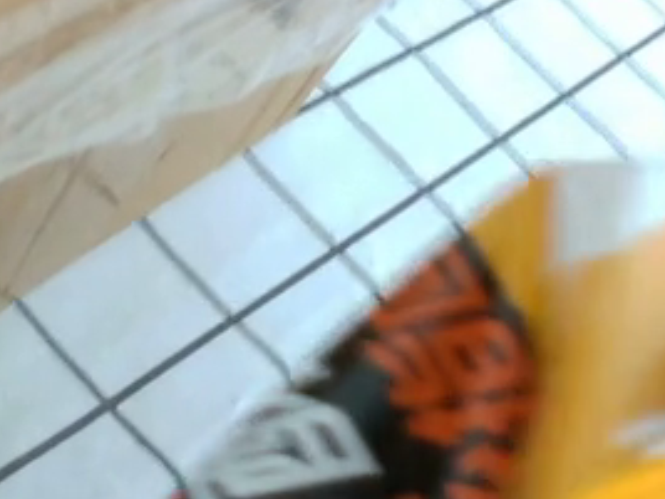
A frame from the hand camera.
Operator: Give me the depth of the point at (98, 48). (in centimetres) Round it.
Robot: 20 centimetres
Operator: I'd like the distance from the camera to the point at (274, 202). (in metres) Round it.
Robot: 0.40 metres
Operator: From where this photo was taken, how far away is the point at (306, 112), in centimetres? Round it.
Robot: 43 centimetres
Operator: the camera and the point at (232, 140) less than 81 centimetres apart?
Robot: yes
